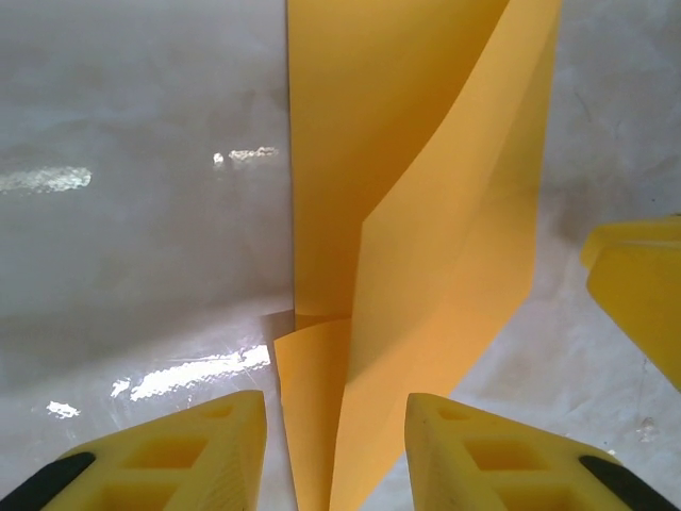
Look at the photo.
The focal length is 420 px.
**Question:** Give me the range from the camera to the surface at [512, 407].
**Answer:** ~0.175 m

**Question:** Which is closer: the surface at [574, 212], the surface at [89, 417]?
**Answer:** The surface at [89, 417]

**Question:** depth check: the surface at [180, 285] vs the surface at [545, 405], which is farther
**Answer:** The surface at [545, 405]

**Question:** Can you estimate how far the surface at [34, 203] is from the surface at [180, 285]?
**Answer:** ~0.038 m

